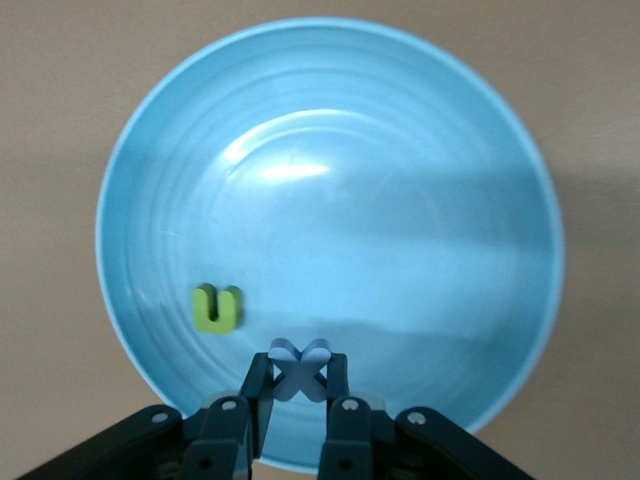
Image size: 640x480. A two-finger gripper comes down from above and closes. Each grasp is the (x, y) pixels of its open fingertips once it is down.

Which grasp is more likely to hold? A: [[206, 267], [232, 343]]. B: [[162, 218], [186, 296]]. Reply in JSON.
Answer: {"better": "A", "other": "slips"}

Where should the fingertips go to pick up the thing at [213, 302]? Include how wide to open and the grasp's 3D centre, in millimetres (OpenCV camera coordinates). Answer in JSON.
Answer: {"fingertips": [[218, 266], [221, 345]], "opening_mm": 43, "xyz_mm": [-53, 32, 199]}

